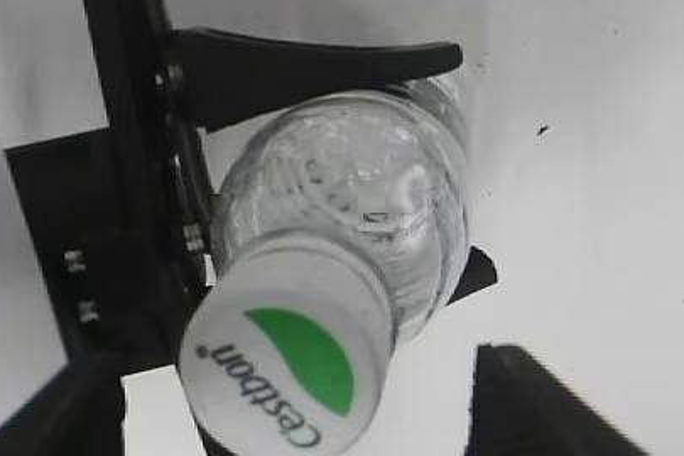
How far to go forward till I'm level with the bottle at 340,217? Report lengths in mm. No need to be exact.
62 millimetres.
how much sideways and how much vertical for the gripper to target the cap at 287,347
Report lengths in mm. No need to be exact.
Left by 2 millimetres; up by 7 millimetres.
What two moves in the plane perpendicular to the gripper's axis would put the TCP in line with the bottle at 340,217? Report lengths in mm. No need to be exact.
Right by 10 millimetres; up by 4 millimetres.
